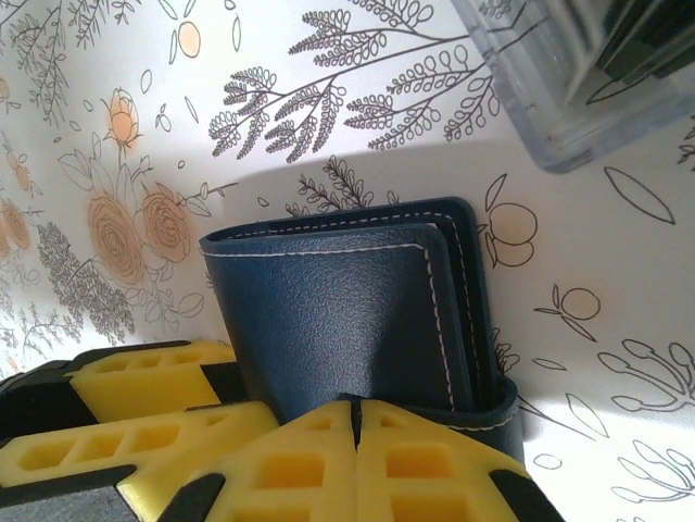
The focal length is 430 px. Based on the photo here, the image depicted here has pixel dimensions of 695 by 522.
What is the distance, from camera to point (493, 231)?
0.288 ft

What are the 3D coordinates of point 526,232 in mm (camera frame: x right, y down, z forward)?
(35, -6, 84)

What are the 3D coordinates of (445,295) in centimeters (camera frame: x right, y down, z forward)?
(1.8, 0.7, 8.1)

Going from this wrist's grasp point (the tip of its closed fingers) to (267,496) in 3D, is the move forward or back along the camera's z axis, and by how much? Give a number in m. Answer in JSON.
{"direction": "back", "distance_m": 0.036}

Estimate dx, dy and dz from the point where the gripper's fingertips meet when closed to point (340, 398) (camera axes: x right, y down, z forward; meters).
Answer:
(-0.004, -0.003, 0.008)

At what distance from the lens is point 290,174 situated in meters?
0.113

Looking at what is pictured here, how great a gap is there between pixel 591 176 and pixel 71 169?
195 mm

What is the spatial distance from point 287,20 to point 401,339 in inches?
3.04

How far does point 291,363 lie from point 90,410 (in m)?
0.078

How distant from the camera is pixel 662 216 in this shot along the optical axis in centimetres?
7.1

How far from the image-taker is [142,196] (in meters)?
0.155

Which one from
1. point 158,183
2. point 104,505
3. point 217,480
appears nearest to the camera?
point 217,480

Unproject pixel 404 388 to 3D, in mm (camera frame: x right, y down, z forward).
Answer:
(12, 28, 92)

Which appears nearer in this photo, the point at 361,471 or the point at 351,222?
the point at 361,471

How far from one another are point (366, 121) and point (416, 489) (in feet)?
0.241

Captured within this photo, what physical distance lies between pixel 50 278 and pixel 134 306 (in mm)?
84

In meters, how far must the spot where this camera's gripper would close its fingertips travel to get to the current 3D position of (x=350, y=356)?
0.014

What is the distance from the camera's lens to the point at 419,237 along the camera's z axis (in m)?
0.078

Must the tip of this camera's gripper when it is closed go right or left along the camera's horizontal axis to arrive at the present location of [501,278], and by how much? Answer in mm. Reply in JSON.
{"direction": "right", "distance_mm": 31}

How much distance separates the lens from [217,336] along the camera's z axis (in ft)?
0.521

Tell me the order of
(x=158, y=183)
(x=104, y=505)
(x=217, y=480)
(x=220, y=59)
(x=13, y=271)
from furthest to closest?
(x=13, y=271) > (x=158, y=183) > (x=220, y=59) > (x=104, y=505) > (x=217, y=480)

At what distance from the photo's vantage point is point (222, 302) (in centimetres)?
11.7

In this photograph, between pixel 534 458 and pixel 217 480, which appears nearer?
pixel 217 480

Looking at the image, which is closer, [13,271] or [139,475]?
[139,475]

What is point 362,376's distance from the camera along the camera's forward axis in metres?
0.096

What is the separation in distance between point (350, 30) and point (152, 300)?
137 mm

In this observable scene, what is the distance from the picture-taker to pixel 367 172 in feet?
0.327
